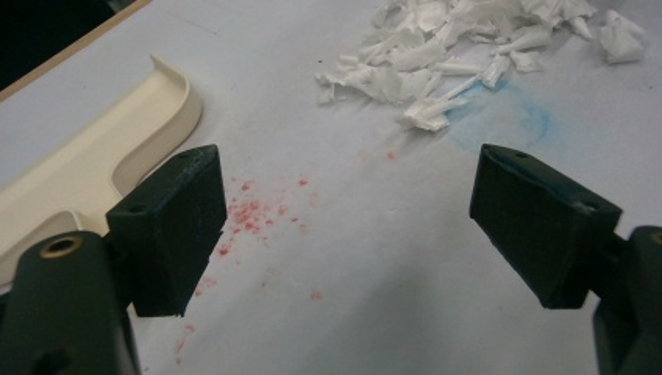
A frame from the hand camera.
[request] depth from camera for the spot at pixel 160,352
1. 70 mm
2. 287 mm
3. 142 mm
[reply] 3. 142 mm
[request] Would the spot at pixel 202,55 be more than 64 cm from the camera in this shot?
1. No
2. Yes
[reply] 1. No
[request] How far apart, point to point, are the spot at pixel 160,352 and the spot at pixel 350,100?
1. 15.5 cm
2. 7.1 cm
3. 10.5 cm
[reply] 1. 15.5 cm
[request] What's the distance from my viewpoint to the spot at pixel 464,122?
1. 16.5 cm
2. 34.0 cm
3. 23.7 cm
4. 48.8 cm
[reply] 1. 16.5 cm
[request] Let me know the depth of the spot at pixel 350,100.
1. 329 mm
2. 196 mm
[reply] 2. 196 mm
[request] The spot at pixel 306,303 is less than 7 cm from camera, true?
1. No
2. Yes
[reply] 1. No
